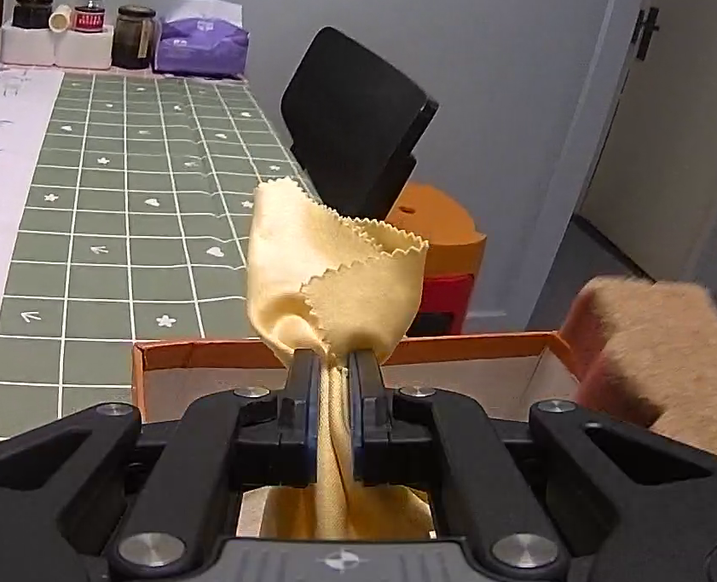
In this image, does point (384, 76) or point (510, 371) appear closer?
point (510, 371)

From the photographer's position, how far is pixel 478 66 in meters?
1.244

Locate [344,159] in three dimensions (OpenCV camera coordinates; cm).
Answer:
(-1.7, -15.5, 74.3)

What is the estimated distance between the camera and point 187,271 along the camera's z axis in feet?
1.646

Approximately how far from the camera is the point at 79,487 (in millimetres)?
73

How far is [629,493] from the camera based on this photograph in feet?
0.231

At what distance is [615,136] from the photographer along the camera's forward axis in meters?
2.681

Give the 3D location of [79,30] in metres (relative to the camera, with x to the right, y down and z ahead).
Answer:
(-0.441, -0.401, 0.873)

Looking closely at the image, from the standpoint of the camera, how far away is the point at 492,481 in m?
0.078

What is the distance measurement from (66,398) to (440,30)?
1.055 metres

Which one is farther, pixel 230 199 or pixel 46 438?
pixel 230 199

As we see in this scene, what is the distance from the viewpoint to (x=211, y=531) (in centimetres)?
7.0

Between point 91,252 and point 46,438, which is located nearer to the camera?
point 46,438

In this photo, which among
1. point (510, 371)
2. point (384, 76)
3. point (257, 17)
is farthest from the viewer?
point (257, 17)

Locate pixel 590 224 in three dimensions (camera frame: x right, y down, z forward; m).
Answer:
(1.100, -0.295, 2.872)

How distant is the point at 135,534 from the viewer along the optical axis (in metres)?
0.065

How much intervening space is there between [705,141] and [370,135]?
204.7 cm

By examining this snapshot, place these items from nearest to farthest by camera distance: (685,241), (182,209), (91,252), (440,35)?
(91,252) < (182,209) < (440,35) < (685,241)

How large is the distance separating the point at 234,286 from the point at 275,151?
31.8 cm

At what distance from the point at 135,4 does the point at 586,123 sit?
41.00 inches

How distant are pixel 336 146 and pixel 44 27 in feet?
1.715

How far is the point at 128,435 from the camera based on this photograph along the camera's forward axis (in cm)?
9.2

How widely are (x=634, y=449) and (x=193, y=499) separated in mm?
62
